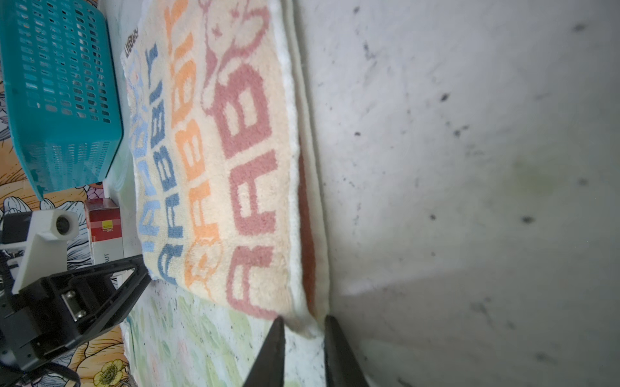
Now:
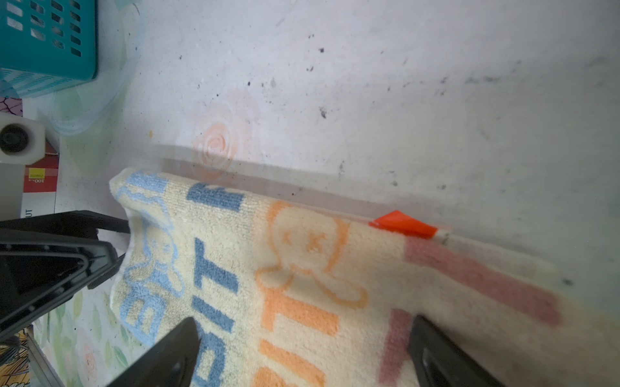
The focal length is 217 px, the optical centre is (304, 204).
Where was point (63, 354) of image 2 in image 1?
[144, 374]
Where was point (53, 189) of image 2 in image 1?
[120, 235]
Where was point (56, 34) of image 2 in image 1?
[93, 112]
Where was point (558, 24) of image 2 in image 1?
out of view
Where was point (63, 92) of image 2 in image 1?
[115, 161]
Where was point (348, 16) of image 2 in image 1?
out of view
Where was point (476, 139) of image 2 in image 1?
out of view
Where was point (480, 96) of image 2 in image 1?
out of view
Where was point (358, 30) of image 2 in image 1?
out of view
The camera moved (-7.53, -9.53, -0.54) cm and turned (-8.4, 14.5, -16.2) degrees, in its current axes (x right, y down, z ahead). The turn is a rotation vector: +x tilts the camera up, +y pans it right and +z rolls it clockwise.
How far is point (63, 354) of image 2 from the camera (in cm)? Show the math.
Same point in image 1: (144, 374)
Lens distortion: small, but non-square pixels can throw off triangulation
Depth ~ 36.5 cm
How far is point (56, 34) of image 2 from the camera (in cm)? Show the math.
Same point in image 1: (93, 112)
Lens distortion: small, but non-square pixels can throw off triangulation
Depth ~ 20.8 cm
